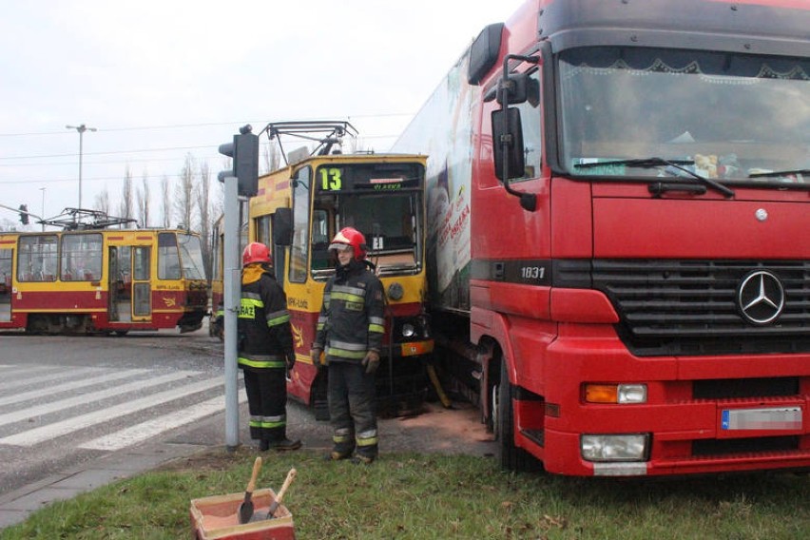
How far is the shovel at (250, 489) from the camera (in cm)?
370.9
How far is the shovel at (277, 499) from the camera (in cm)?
358.8
